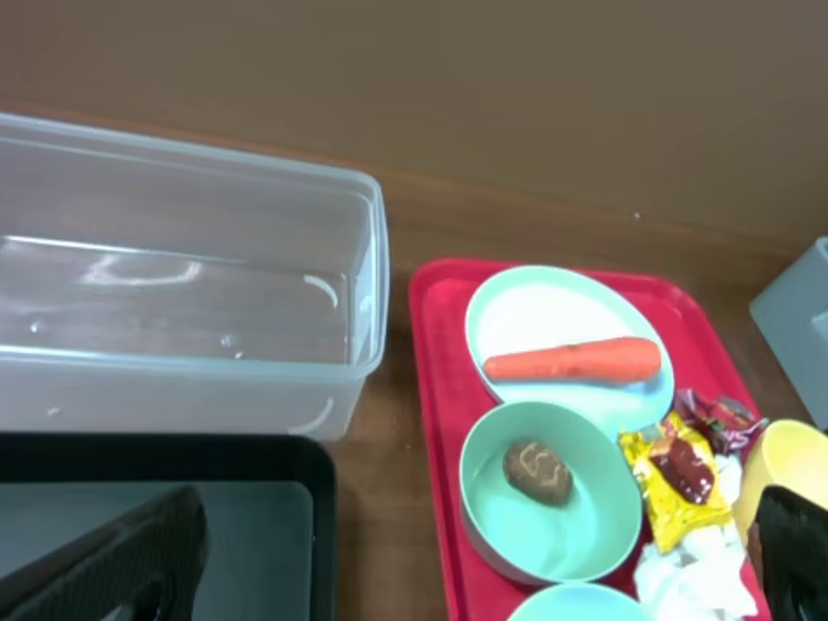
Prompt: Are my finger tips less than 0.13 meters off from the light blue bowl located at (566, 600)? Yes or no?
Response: no

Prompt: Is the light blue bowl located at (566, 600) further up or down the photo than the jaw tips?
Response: down

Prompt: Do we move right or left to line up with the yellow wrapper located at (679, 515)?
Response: right

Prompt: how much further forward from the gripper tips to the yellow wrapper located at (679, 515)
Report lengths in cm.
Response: 18.1

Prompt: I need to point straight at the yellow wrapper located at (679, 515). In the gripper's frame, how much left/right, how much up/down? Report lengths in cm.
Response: right 11.8 and down 18.6

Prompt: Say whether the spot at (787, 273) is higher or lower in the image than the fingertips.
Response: higher

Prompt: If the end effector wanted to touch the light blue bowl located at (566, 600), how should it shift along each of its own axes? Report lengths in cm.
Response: right 4.6, down 20.7 and forward 13.9

